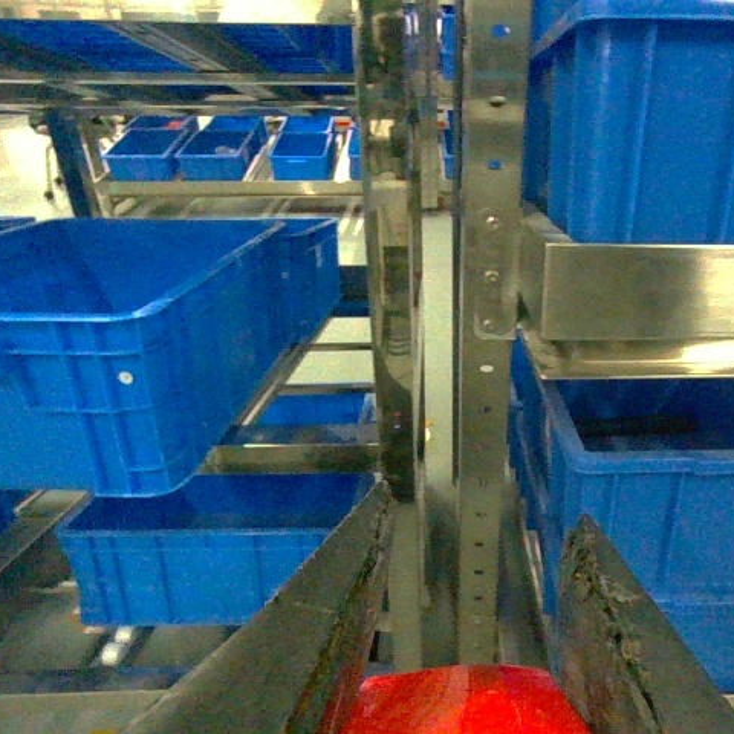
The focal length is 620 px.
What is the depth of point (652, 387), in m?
1.006
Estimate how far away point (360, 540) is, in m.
0.084
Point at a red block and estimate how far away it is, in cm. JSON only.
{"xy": [457, 705], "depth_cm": 7.4}
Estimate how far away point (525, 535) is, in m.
0.955
